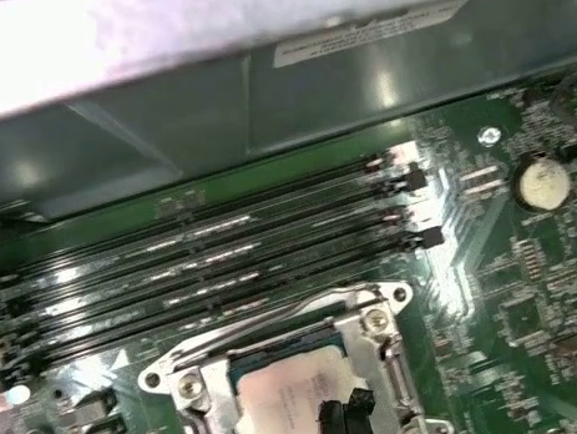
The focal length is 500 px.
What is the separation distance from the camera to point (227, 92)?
0.282ft

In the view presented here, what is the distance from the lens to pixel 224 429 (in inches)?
6.85

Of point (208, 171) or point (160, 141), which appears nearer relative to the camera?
point (160, 141)

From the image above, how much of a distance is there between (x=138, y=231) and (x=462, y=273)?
12.2cm

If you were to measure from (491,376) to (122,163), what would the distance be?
156 mm

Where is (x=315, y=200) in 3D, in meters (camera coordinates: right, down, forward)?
(0.010, -0.006, 0.181)

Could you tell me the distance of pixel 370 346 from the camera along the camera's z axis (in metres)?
0.18

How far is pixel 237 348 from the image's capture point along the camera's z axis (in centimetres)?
17.7

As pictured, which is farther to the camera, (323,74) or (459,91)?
(459,91)

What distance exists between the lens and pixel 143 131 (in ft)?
0.33

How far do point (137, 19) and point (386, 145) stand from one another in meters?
0.16

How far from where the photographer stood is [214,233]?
0.18 metres

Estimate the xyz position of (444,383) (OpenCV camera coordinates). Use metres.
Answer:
(0.060, 0.065, 0.187)

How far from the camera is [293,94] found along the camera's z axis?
10.3cm

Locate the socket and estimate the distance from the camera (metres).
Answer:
[383,352], 0.179 metres

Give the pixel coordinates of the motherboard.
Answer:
(515, 283)

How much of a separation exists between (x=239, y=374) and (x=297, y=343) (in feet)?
0.07

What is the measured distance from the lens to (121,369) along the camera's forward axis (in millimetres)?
177
